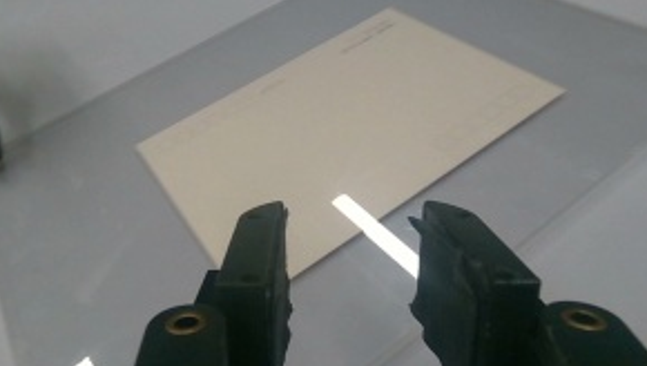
> What depth does the camera see the point @ (97, 233) at? Roughly is fine.
It's about 0.23 meters away.
> Tell me the distance from the camera to the card @ (364, 121). Roughly is fine.
Roughly 0.25 meters.
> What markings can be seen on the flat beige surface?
It has a few lines of faint, small print near its edges.
> Between the card @ (364, 121) and the point @ (97, 233), what's the distance? Roughly is fine.
About 0.14 meters apart.
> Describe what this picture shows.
A flat, cream-coloured rectangular card lies on a smooth grey surface, with two dark gripper jaws in the foreground and a bright streak of light between them.
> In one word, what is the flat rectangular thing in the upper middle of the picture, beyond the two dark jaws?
Card
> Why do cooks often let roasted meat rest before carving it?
Resting helps the meat keep more of its juices when it is cut.
